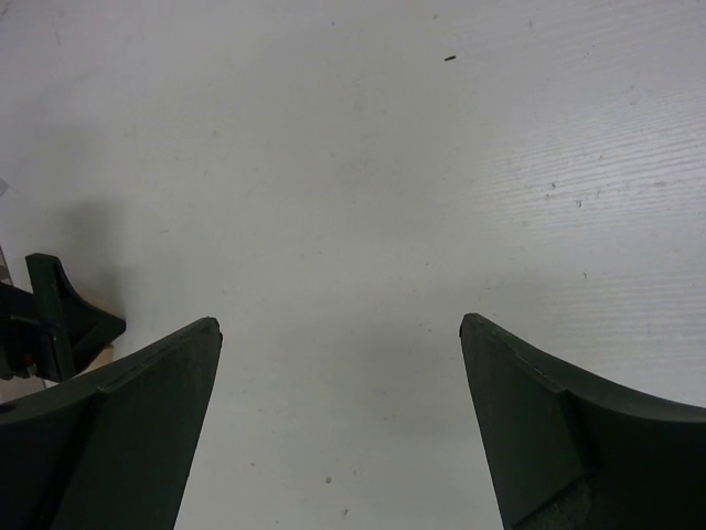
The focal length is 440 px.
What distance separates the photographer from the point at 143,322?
1.309 ft

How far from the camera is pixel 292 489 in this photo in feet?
1.153

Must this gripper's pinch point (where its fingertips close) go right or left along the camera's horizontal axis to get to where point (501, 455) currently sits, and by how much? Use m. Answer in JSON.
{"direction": "right", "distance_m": 0.042}

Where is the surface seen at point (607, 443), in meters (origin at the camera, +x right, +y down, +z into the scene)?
(0.037, 0.026, 0.063)

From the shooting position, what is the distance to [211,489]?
1.253 feet

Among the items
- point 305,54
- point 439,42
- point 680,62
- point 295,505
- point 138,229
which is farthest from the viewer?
point 138,229

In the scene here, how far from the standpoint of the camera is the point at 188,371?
120mm

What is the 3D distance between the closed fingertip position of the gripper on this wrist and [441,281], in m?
0.164

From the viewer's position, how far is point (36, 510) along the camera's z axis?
0.219ft

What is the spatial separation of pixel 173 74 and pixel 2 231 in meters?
0.274

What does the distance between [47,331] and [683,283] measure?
424 mm

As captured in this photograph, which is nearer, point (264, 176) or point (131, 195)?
point (264, 176)

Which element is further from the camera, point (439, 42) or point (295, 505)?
point (295, 505)

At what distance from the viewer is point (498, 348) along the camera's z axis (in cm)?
11.1

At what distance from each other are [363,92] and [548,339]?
0.211 m

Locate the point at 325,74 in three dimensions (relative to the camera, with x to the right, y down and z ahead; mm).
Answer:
(-22, -143, 322)

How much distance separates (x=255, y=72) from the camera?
343 millimetres

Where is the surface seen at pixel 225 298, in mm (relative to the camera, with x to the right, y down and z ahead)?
(-109, 26, 365)

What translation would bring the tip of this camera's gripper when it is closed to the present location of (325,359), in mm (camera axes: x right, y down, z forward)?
(-17, 51, 185)

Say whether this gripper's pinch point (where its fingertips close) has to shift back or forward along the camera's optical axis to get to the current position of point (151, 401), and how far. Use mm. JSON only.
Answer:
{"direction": "back", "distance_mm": 50}

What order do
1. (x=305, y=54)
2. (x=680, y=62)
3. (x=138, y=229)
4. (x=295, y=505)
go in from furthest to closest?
(x=138, y=229), (x=295, y=505), (x=305, y=54), (x=680, y=62)

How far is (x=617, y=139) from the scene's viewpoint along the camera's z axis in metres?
0.258

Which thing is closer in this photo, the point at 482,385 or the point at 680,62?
the point at 482,385

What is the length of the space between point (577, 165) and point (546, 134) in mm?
27

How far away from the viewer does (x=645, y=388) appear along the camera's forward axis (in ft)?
0.851

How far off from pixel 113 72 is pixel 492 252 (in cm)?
37.3

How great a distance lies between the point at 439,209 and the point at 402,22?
13.2 centimetres
